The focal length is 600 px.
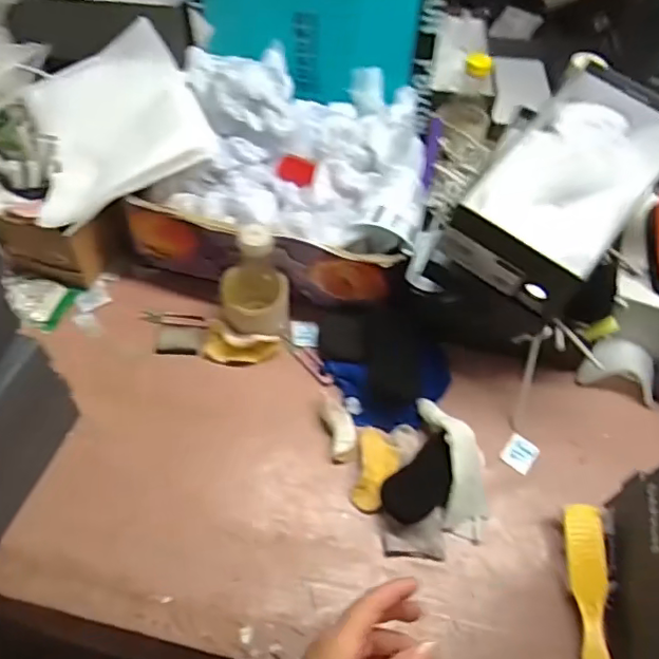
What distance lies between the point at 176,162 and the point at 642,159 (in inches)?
21.95

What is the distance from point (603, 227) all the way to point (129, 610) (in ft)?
2.156

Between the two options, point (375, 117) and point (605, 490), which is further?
point (375, 117)

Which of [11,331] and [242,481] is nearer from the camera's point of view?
[11,331]

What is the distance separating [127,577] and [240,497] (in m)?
0.151

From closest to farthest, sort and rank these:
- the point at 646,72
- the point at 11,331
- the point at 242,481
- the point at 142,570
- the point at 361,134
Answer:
the point at 11,331 < the point at 142,570 < the point at 242,481 < the point at 361,134 < the point at 646,72

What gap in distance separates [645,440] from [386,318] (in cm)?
38.7

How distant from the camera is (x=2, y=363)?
22.38 inches

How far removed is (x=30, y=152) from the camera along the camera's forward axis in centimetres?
82.0

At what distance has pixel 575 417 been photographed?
0.834m

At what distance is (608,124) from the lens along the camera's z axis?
2.421 feet

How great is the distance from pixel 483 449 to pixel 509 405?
0.239 ft

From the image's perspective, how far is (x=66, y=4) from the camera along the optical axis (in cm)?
98.8

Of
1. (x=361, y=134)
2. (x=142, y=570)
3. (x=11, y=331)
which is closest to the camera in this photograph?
(x=11, y=331)

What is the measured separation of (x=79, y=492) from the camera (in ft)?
2.295

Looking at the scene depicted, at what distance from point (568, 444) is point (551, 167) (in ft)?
1.132

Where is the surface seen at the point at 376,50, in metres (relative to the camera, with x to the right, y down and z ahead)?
(0.064, -0.382, 0.834)

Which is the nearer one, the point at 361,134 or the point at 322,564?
the point at 322,564

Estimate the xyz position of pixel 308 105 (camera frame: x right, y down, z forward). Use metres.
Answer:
(-0.030, -0.324, 0.874)

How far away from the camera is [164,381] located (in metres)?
0.799

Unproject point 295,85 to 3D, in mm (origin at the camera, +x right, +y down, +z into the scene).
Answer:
(-51, -359, 890)

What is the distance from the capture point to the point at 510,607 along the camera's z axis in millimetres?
660

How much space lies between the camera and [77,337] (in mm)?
819
